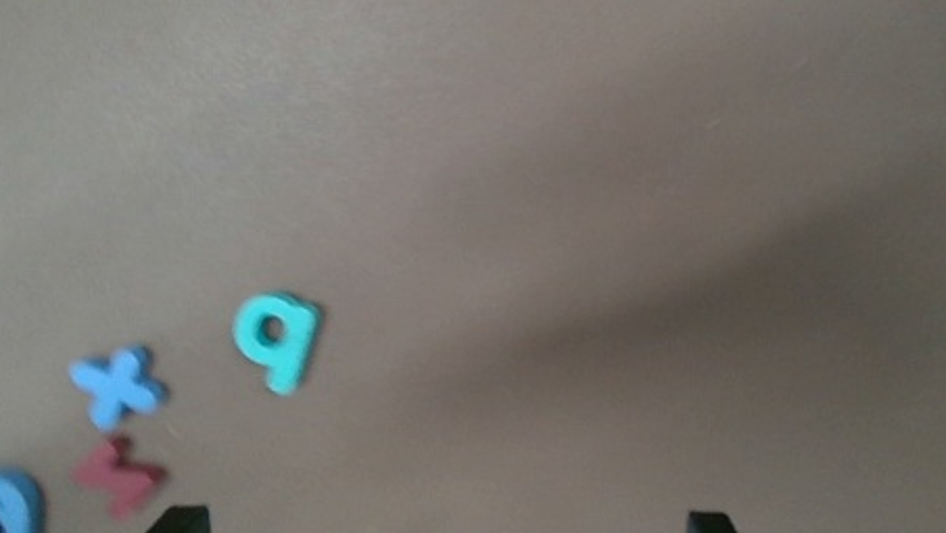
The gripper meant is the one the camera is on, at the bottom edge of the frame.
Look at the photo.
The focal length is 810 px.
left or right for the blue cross left
